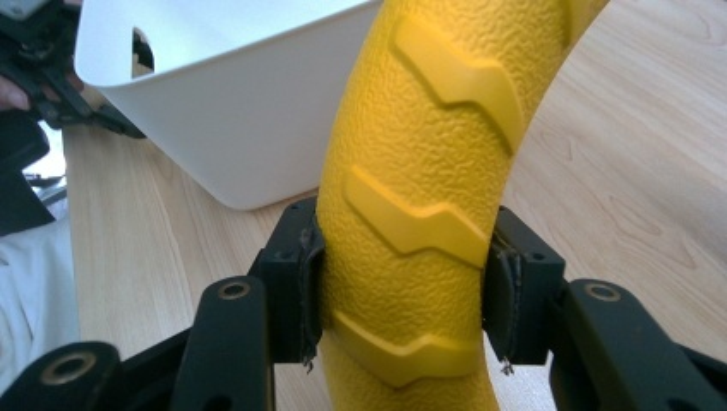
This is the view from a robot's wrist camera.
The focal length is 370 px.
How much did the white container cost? Can't tell from the photo.
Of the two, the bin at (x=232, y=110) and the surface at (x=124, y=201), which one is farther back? The surface at (x=124, y=201).
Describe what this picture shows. A black gripper holds a curved, textured yellow object with raised zigzag ridges above a light wood-look surface, with a white container behind it.
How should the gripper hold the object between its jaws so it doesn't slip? Keep the jaws pressed evenly on both sides of the curved piece while lifting it.
